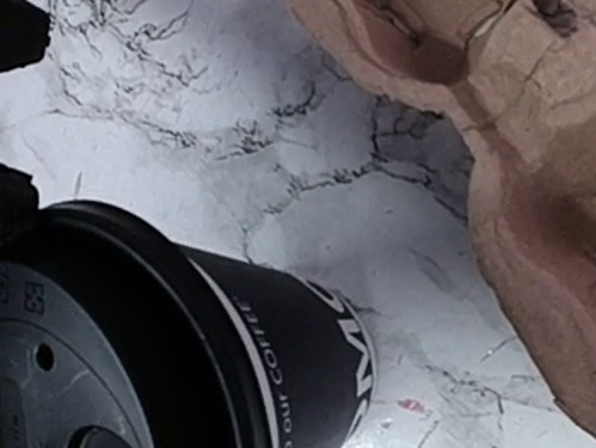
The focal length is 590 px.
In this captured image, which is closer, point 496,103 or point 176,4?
point 496,103

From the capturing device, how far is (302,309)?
0.149 metres

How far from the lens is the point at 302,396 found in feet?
0.395

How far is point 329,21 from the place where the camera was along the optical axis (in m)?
0.162

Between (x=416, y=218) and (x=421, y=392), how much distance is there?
0.059 meters

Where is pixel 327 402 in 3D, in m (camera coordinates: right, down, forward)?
(0.007, 0.043, 0.137)

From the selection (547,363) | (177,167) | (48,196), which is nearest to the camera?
(547,363)

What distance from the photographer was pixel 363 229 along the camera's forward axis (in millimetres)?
203

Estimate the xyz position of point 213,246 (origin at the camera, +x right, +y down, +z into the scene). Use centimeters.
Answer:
(-3.3, 0.9, 22.9)

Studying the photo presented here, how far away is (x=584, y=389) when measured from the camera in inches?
5.03

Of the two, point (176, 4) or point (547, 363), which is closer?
point (547, 363)

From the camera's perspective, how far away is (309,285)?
0.177 meters

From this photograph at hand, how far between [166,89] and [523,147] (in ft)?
0.515

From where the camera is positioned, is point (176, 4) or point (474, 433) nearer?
point (474, 433)

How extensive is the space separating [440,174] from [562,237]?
4.8cm

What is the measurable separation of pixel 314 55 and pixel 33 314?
15.6 centimetres

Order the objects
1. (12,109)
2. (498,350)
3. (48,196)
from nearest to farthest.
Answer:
(498,350) → (48,196) → (12,109)

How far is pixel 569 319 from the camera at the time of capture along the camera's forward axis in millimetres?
133

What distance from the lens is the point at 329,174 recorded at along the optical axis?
0.211 metres

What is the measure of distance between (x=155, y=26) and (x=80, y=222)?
179mm

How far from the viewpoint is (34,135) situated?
0.930 ft

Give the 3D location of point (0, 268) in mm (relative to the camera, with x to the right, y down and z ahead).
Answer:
(-54, 8, 97)

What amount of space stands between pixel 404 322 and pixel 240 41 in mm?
129
